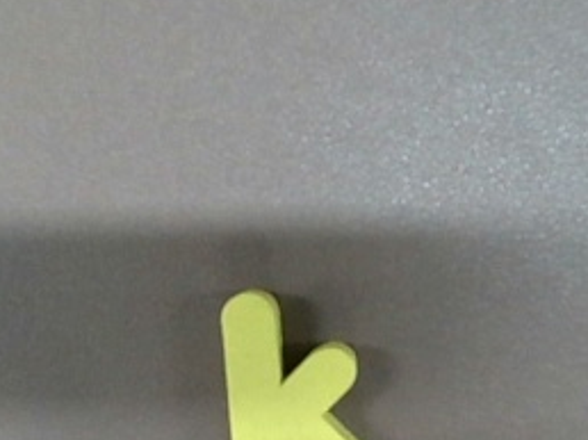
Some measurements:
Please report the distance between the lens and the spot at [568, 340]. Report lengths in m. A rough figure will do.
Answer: It's about 0.14 meters away.
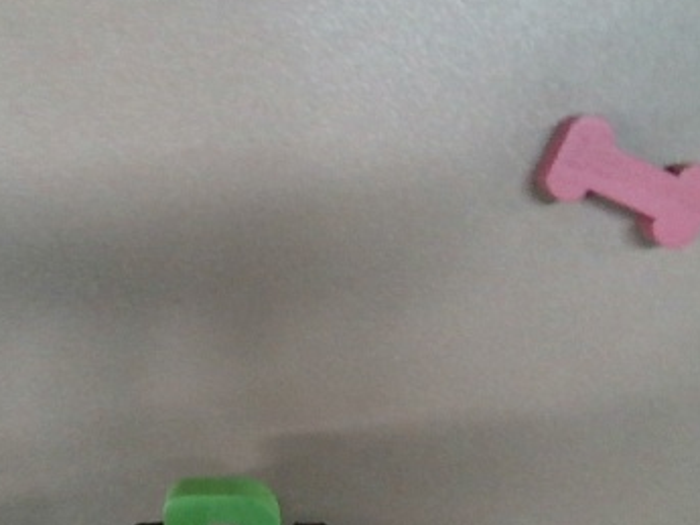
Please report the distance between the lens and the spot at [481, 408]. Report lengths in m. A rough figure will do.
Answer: It's about 0.17 meters away.
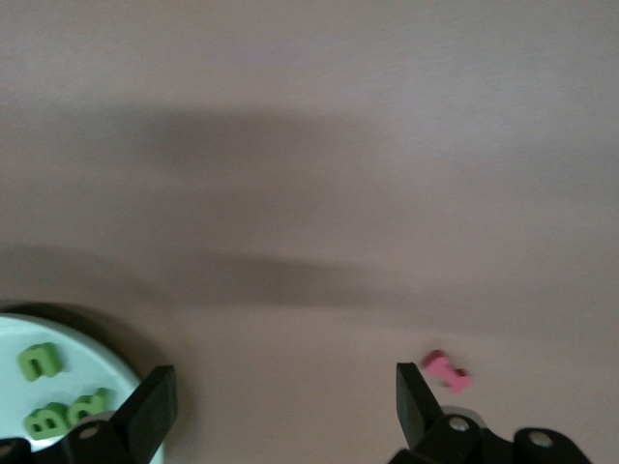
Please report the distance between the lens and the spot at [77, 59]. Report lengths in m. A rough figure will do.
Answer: It's about 0.21 meters away.
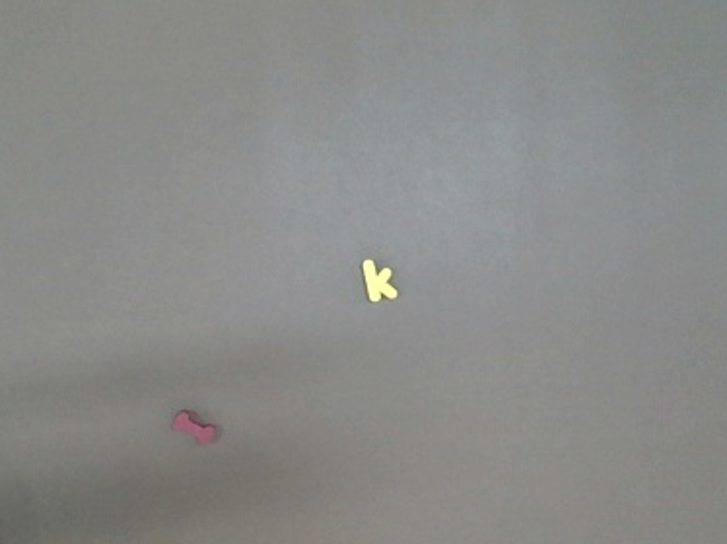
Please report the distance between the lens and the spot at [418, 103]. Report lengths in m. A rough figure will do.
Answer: It's about 0.60 meters away.
